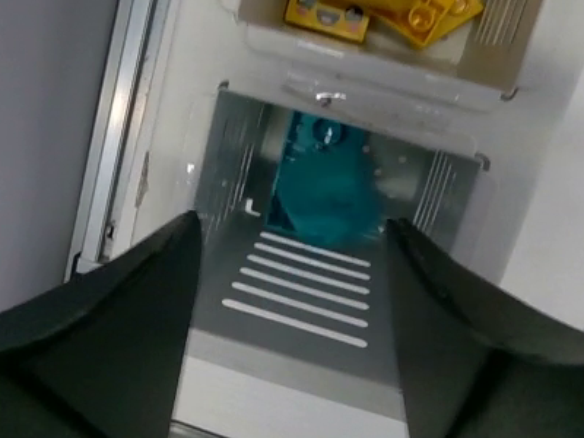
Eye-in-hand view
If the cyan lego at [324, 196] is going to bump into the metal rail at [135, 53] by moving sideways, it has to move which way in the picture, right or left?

left

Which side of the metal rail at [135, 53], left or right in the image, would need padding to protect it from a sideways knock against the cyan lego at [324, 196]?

right

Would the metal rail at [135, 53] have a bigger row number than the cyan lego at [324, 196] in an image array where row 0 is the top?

no

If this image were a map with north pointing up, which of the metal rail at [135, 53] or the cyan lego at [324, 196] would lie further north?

the metal rail

